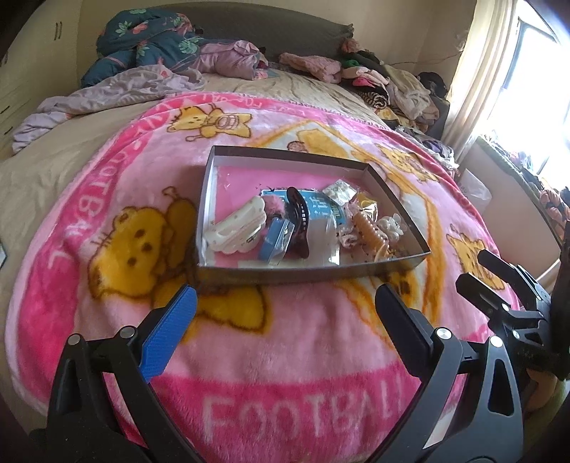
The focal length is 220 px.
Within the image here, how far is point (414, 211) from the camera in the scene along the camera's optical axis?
397mm

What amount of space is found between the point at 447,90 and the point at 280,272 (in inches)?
91.76

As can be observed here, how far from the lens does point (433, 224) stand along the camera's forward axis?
0.383 metres

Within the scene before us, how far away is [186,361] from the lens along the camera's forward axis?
0.157 meters

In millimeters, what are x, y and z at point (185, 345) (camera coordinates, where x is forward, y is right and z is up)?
(167, -91, -109)

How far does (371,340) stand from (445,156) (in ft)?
5.142

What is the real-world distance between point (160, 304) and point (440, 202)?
625mm

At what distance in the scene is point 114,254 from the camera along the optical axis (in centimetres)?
19.6

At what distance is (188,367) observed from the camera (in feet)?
0.506

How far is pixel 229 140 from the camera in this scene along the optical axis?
0.416 metres

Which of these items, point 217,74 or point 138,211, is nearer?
point 138,211

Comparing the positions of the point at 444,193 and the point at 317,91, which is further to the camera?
the point at 317,91

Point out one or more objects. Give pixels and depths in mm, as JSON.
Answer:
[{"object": "pink blanket", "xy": [285, 356], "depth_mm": 185}, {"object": "dark hair clip", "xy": [299, 221], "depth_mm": 259}, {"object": "white hair clip", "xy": [234, 228], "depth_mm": 225}, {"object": "blue card", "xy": [316, 206], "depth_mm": 325}, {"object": "box", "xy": [310, 276], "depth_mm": 220}]

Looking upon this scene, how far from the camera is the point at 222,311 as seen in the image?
7.83 inches

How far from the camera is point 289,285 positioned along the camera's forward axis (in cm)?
23.3

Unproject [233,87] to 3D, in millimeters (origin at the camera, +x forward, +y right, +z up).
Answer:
(808, -225, 613)

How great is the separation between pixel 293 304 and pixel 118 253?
0.681ft

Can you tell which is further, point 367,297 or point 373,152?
point 373,152
